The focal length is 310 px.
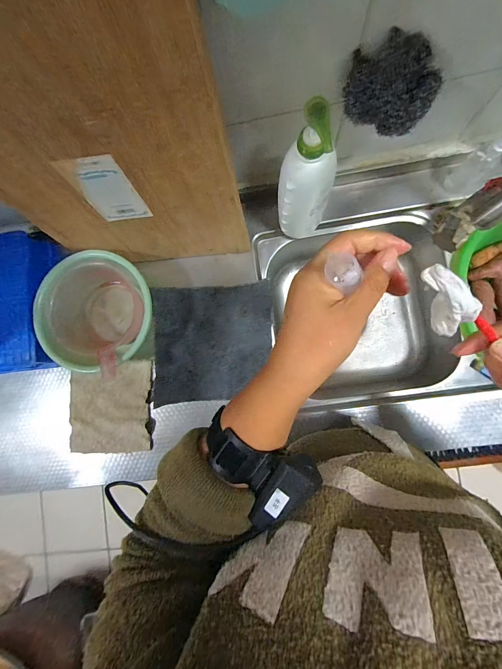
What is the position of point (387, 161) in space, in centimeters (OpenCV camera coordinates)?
(26.4, -33.4, 60.5)

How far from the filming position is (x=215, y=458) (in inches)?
10.29

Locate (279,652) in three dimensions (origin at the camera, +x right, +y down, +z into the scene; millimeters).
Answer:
(17, 188, 185)

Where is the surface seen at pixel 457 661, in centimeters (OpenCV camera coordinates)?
(11.5, 18.1, 17.3)

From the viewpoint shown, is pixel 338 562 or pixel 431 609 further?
pixel 338 562

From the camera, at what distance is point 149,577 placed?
0.24m

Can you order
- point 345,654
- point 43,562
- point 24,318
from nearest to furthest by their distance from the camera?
point 345,654
point 24,318
point 43,562

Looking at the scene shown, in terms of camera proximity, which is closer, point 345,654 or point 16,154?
point 345,654

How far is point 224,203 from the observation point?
0.48 m

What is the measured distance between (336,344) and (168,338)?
1.553 ft

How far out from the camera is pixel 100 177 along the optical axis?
41.8 centimetres

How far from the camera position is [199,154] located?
0.39 meters

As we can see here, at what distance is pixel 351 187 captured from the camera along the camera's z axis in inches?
26.88

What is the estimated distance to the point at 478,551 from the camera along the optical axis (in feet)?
0.73

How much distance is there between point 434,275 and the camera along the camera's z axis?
0.644 feet

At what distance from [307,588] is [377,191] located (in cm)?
70.6

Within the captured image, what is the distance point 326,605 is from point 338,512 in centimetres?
8.7

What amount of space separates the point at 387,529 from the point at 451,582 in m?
0.06

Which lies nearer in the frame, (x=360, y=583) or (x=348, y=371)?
(x=360, y=583)

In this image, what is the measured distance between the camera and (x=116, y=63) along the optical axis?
28.3 cm

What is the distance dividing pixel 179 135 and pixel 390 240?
280 mm

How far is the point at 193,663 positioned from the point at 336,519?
147 mm

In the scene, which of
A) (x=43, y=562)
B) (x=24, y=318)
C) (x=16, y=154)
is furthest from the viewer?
(x=43, y=562)
